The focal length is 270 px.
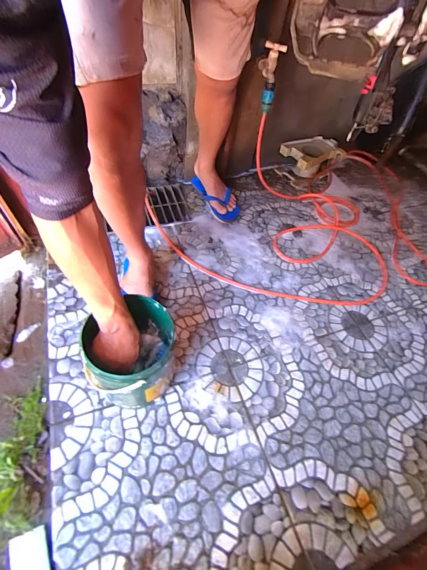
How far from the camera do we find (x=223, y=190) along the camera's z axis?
3.383 ft

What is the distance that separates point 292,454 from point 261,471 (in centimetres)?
7.7

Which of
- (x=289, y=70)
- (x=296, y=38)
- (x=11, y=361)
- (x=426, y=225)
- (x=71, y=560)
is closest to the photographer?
(x=296, y=38)

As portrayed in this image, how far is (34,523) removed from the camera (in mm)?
497

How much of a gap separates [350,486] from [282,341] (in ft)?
1.089

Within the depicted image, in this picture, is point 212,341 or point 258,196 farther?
point 258,196

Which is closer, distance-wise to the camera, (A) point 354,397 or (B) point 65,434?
(B) point 65,434

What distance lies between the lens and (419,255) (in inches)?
39.34

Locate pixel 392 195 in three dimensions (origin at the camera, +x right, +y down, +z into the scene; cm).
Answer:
(80.1, -40.2, 122.2)

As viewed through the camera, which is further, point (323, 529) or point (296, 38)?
point (323, 529)

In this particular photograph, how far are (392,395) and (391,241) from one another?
610mm

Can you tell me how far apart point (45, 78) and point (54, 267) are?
2.270 feet

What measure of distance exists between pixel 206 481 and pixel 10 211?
0.822 meters

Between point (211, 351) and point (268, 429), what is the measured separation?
0.220m

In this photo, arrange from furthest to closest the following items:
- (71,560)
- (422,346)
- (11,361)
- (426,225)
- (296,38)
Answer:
1. (426,225)
2. (422,346)
3. (11,361)
4. (71,560)
5. (296,38)

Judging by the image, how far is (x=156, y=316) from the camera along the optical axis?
0.576 meters

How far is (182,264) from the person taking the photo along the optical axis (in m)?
0.870

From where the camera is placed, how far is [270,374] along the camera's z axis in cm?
68.0

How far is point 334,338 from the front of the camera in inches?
30.00

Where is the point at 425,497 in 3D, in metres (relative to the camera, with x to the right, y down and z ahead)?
(0.436, 0.436, 0.561)

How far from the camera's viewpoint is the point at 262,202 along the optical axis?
3.637 ft

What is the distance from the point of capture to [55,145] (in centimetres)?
25.6

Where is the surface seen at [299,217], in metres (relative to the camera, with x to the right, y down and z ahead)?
(0.340, -0.266, 1.076)
